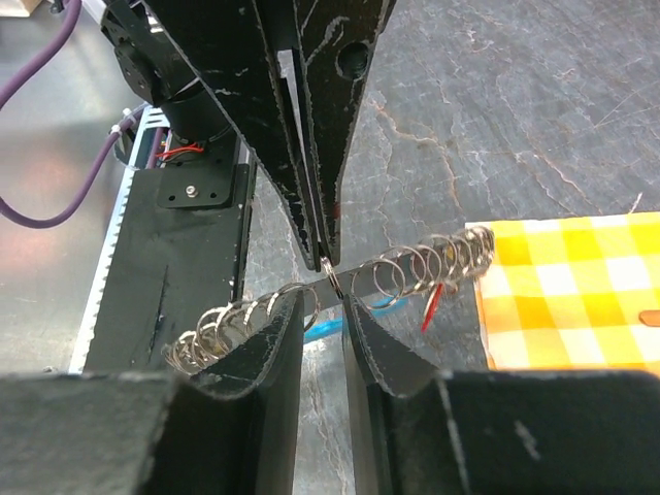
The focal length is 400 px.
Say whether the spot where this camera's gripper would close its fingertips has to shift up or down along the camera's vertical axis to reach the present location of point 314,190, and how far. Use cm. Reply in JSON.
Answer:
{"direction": "up", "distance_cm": 3.8}

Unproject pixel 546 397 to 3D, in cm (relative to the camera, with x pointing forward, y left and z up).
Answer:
(3.3, -1.8, -1.2)

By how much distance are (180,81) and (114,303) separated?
0.622 ft

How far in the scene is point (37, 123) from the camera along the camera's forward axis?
1.488 ft

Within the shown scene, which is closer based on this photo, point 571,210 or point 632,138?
point 571,210

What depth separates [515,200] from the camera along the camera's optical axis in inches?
13.40

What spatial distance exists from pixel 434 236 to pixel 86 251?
0.312 metres

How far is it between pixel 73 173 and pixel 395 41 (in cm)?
37.3

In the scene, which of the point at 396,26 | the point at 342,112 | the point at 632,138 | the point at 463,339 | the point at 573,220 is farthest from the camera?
the point at 396,26

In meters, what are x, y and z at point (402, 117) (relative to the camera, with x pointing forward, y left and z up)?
(0.397, -0.073, 0.130)

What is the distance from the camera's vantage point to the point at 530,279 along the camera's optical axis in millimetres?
299

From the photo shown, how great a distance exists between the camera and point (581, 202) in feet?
1.089

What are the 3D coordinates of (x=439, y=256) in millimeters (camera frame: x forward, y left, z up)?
(178, -49, -3)

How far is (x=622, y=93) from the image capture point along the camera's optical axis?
379 mm

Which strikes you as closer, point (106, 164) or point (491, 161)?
point (491, 161)

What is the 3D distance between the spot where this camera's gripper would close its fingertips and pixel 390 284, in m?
0.037

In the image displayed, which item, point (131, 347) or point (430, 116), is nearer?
point (131, 347)

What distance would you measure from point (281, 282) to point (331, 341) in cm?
6.6

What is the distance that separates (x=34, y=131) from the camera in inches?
17.63

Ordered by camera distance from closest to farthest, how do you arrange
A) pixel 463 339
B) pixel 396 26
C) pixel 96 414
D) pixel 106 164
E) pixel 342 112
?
1. pixel 96 414
2. pixel 342 112
3. pixel 463 339
4. pixel 106 164
5. pixel 396 26

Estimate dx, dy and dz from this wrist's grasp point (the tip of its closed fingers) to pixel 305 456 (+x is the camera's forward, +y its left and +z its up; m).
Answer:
(0.122, 0.013, -0.120)

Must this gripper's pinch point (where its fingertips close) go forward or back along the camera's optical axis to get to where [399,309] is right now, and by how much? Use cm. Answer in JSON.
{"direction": "forward", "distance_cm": 16.0}

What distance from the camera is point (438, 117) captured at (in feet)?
1.285

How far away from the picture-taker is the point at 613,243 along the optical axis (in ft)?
1.006

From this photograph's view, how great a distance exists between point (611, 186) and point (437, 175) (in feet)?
0.468

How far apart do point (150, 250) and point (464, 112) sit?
1.054 feet

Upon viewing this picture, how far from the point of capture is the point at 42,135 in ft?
1.452
